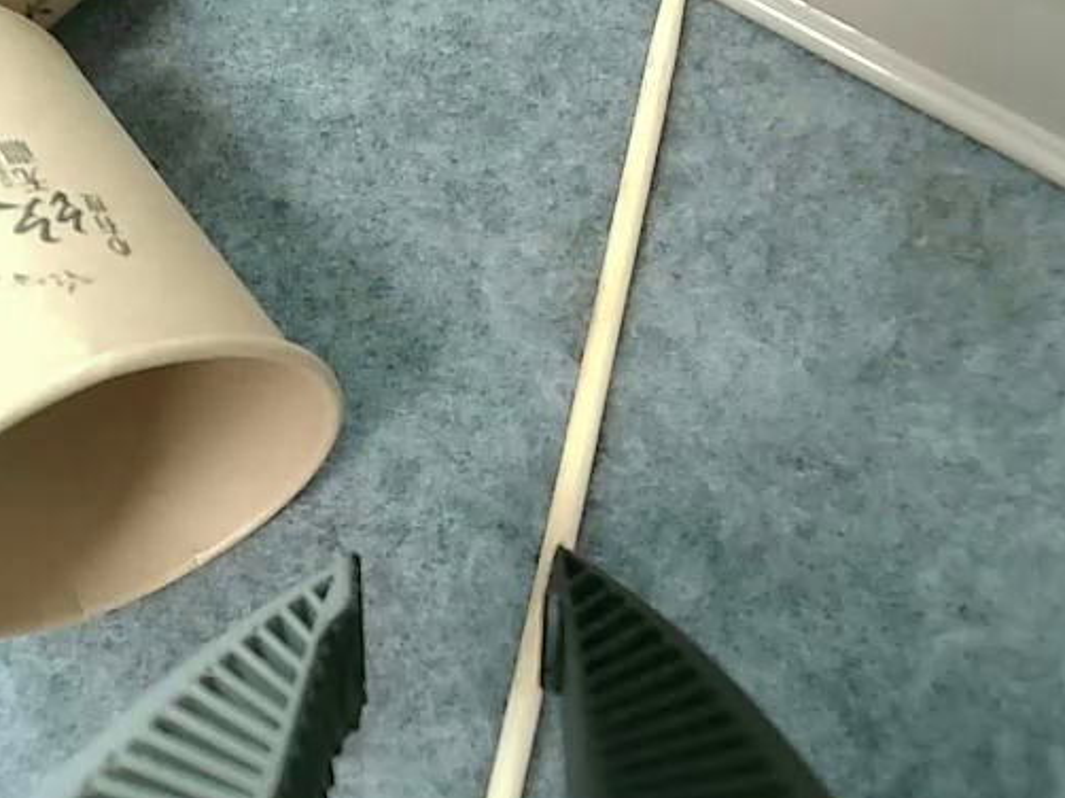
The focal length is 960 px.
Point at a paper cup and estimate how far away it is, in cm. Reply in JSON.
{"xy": [26, 293], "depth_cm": 11.0}
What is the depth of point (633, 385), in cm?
15.7
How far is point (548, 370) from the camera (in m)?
0.16
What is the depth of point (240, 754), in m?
0.09
